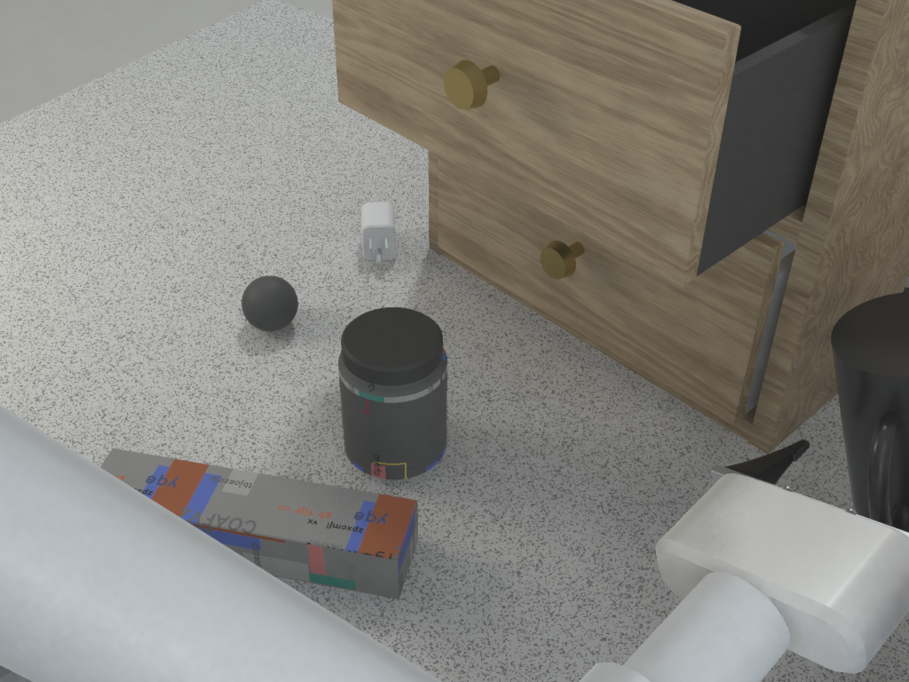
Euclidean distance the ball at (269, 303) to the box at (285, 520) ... 21.9 cm
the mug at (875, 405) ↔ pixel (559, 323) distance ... 33.9 cm
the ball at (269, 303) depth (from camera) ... 82.9 cm
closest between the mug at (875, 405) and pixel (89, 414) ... the mug at (875, 405)
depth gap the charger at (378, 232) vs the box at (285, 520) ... 25.2 cm
